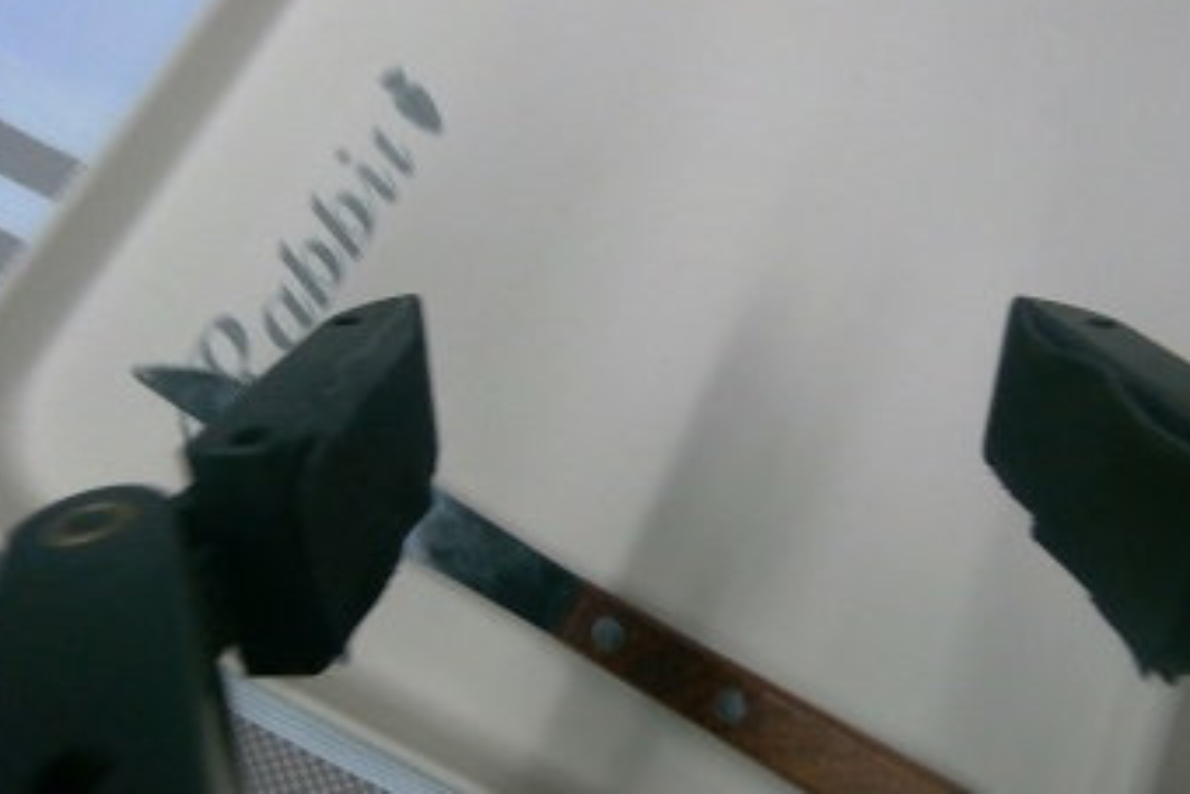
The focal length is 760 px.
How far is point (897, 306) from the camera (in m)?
0.179
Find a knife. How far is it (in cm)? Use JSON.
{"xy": [789, 732], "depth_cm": 15.5}
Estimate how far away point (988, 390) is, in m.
0.175
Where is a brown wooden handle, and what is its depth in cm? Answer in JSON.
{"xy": [827, 757], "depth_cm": 15.4}
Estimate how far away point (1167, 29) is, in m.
0.201
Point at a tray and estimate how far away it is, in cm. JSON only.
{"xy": [715, 173], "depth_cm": 18.4}
